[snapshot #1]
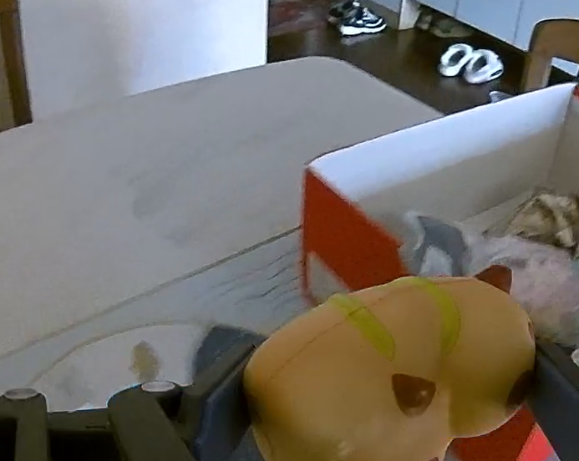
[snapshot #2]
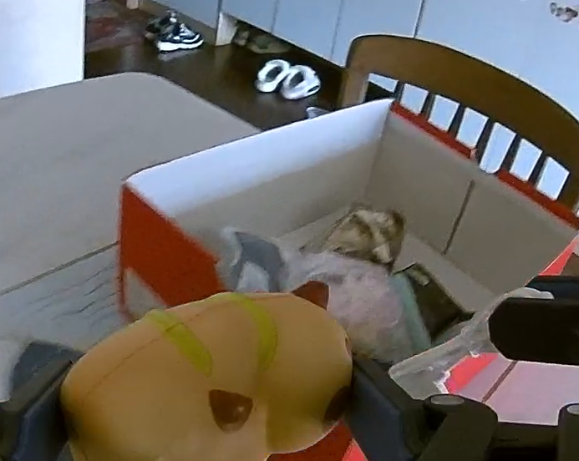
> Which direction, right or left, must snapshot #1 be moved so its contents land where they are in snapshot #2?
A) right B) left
B
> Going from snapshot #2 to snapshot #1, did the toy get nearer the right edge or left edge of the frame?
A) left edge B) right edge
B
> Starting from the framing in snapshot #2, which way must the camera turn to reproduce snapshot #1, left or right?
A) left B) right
A
